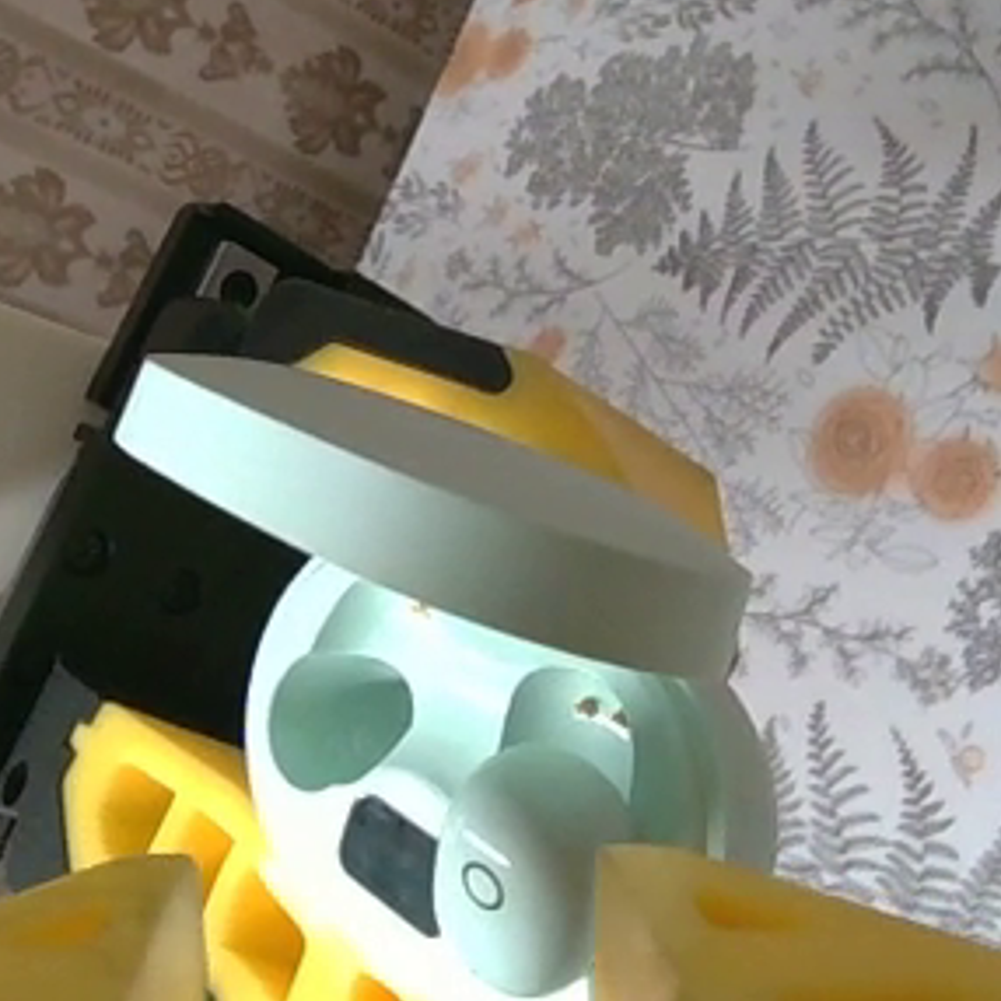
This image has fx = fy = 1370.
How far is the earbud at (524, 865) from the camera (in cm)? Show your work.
Real span ≈ 1.8 cm
Opposite edges: (488, 980), (562, 750)
Apparent span = √((562 − 488)² + (980 − 750)²) = 242 px
Distance = focal length × real span ÷ apparent span = 1370 × 1.8 ÷ 242 = 10.2 cm
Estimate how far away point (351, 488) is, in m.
0.096
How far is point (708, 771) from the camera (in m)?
0.110
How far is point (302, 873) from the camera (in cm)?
12.8
